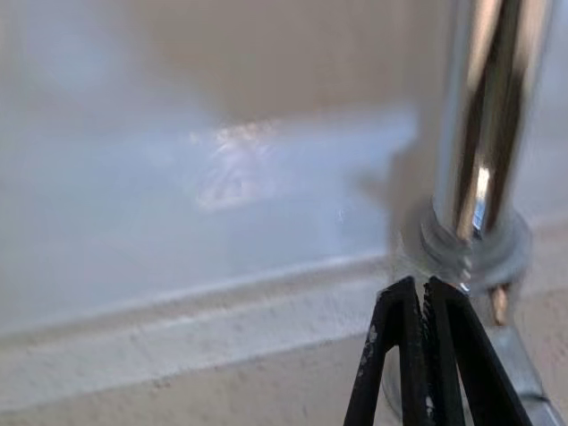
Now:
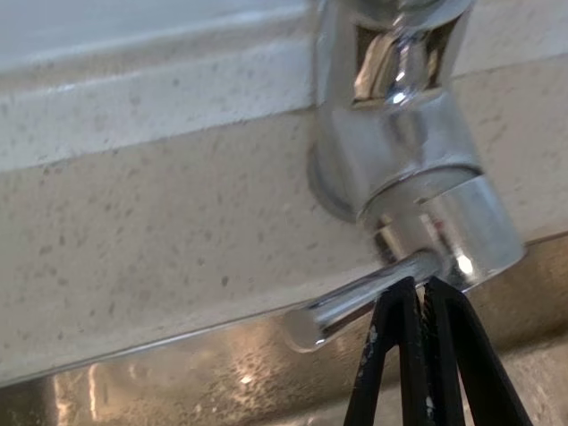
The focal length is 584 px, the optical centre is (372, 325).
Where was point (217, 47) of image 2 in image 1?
[311, 286]
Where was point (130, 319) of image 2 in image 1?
out of view
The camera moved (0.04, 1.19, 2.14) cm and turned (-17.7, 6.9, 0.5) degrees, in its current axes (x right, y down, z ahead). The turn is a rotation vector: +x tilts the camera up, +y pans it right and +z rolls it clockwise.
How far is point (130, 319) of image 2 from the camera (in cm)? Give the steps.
Match in image 1: out of view, so can't triangulate
Depth ≈ 26.4 cm
